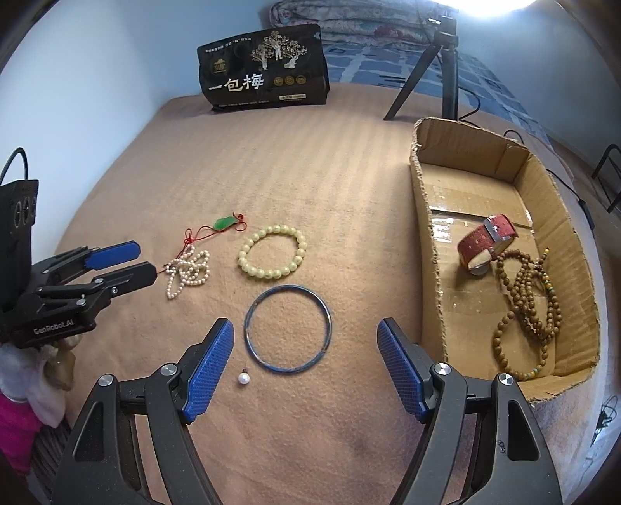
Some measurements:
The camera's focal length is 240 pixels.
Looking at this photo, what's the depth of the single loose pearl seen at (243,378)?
16.1cm
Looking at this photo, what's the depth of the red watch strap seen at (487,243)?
13.4cm
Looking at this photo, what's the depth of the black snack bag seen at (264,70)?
31.6cm
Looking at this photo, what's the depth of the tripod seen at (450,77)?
19.0cm
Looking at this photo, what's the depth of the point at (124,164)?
37.8cm
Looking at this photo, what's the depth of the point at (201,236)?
24.0cm
